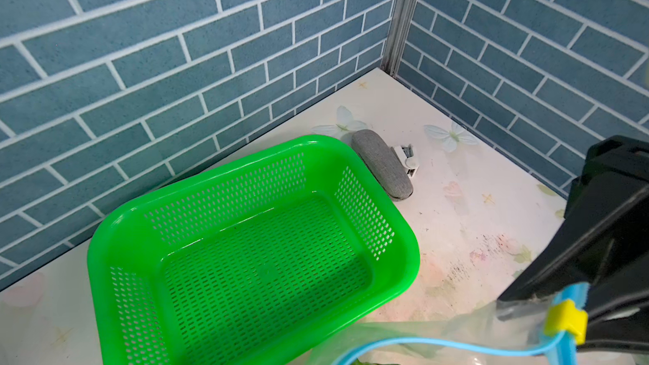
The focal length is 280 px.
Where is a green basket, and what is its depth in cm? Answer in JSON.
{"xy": [251, 257], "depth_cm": 43.8}
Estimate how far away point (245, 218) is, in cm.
46.4
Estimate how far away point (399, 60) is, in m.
0.701
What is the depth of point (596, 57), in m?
0.441
